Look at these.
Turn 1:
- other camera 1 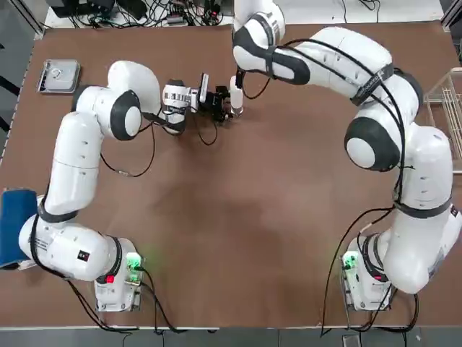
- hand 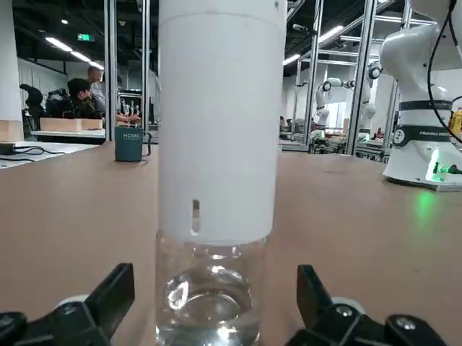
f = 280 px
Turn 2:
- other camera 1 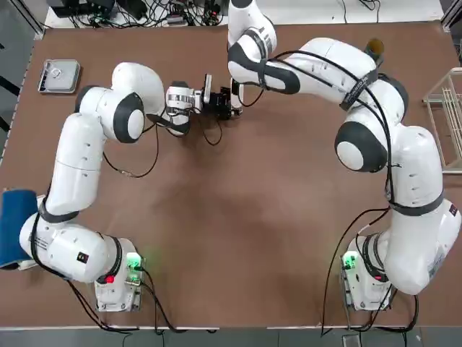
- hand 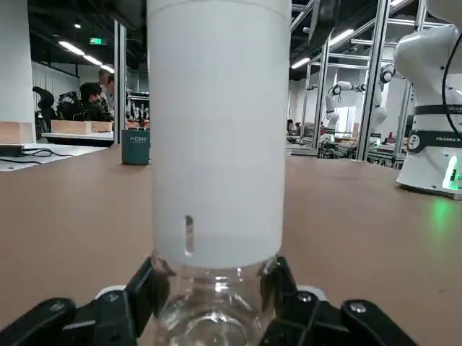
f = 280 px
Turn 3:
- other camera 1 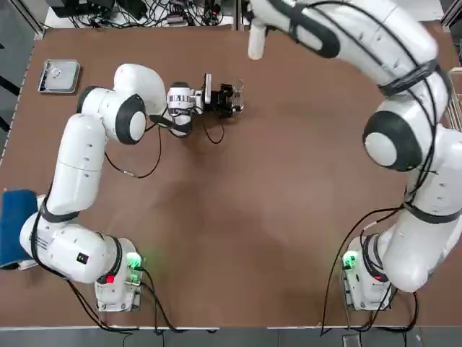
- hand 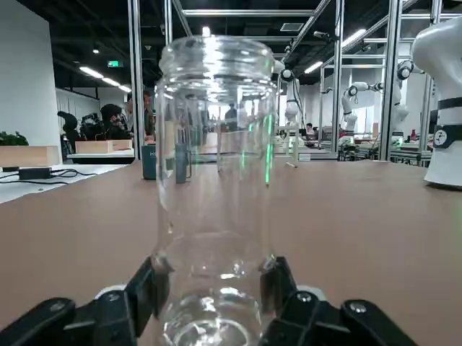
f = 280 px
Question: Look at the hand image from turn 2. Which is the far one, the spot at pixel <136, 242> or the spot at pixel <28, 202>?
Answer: The spot at pixel <28, 202>

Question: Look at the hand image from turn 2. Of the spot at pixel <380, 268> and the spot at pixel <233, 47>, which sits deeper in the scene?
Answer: The spot at pixel <380, 268>

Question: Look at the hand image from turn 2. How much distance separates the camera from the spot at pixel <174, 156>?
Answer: 102 mm

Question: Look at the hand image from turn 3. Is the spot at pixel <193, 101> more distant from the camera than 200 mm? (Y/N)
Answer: N

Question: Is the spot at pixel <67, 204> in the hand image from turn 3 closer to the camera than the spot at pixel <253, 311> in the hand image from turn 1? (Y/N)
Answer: N

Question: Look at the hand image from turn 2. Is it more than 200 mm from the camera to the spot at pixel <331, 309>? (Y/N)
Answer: N

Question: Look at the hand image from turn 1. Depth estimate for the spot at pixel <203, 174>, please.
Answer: 119 mm

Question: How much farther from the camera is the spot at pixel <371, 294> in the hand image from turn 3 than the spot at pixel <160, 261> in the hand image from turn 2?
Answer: 109 mm

